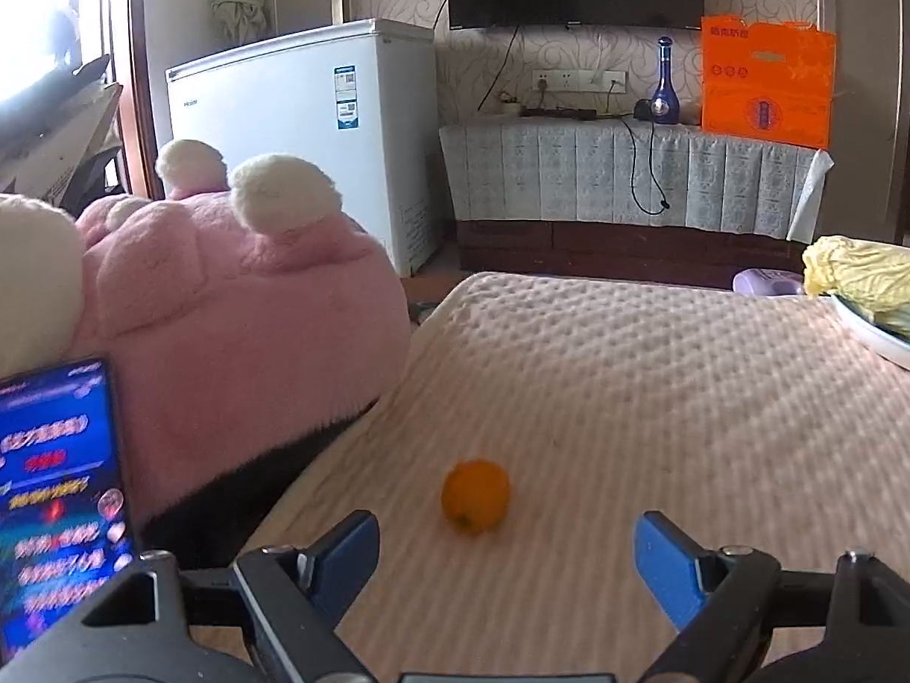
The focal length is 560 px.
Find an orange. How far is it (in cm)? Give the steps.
Pixel: (475, 496)
Edge pixels: (476, 459), (476, 535)
Apparent size = 535 - 459 = 76 px
Actual size ≈ 3.4 cm
Depth = focal length × actual size / apparent size = 560 × 3.4 / 76 = 25.1 cm
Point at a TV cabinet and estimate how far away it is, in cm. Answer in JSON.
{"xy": [629, 170], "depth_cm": 155.8}
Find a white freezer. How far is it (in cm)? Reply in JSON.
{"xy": [308, 118], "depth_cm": 144.0}
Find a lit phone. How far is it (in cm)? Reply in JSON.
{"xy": [55, 505], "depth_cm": 16.4}
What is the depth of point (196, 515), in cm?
21.4
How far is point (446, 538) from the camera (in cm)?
24.1
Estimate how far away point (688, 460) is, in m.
0.28
